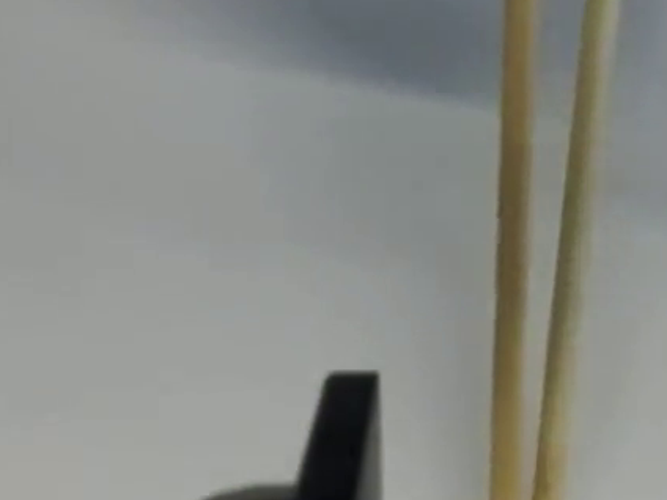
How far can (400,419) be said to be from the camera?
0.22m

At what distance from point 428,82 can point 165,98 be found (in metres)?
0.05

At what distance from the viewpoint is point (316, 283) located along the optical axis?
0.22m

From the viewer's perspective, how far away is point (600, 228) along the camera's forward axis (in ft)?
0.70

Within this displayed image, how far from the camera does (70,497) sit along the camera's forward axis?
0.22 meters

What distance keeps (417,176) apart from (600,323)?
1.73 inches

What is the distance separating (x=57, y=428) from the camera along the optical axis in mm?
223

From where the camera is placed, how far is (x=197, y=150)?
0.22 metres

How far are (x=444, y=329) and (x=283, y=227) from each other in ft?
0.12

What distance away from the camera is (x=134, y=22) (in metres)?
0.22

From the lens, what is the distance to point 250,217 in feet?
0.72

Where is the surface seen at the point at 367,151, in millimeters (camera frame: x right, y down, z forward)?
(7, -18, 218)

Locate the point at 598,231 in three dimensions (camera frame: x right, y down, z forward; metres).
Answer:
(0.050, -0.003, 0.212)

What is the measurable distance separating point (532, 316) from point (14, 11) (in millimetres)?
113

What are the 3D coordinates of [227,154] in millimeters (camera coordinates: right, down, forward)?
(-19, -18, 221)

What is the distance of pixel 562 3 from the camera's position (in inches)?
8.47

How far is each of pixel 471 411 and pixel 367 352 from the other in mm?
22

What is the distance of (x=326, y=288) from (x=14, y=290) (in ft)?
0.19
